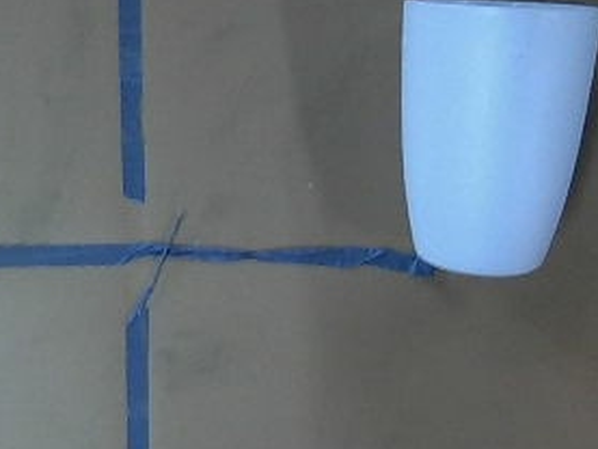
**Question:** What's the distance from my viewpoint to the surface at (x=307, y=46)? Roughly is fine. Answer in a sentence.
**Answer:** Along the camera's viewing axis, the surface at (x=307, y=46) is 17 inches out.

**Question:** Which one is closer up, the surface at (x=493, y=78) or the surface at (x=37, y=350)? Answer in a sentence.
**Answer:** The surface at (x=493, y=78) and the surface at (x=37, y=350) differ in depth, and the closer of them is the surface at (x=493, y=78).

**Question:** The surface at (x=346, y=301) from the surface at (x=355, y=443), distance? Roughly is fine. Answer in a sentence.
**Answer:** In the real scene, the surface at (x=346, y=301) and the surface at (x=355, y=443) are separated by 3 inches, point to point.

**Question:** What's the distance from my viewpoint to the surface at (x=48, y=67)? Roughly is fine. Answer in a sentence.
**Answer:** The distance from the camera to the surface at (x=48, y=67) is 17 inches.

